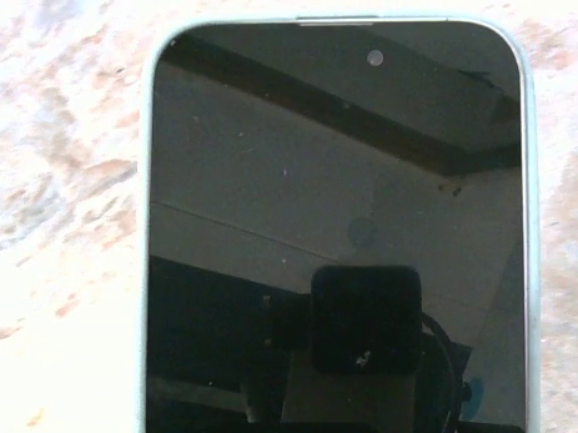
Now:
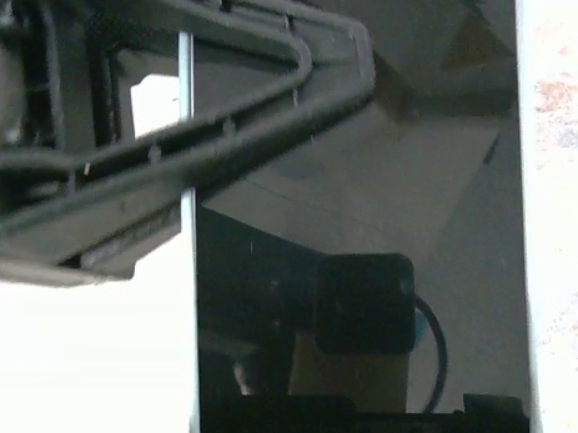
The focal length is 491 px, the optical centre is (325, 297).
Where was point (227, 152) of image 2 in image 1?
moved
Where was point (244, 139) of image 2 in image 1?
moved
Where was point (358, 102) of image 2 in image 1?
moved
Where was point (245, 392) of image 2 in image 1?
moved
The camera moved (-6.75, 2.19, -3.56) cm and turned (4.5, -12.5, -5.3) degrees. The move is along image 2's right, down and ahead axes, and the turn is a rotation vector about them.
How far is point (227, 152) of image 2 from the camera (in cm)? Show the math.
Match in image 1: it moved, so can't triangulate
Estimated depth: about 9.3 cm
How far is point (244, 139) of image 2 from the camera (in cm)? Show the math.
Match in image 1: it moved, so can't triangulate
Estimated depth: about 9.4 cm
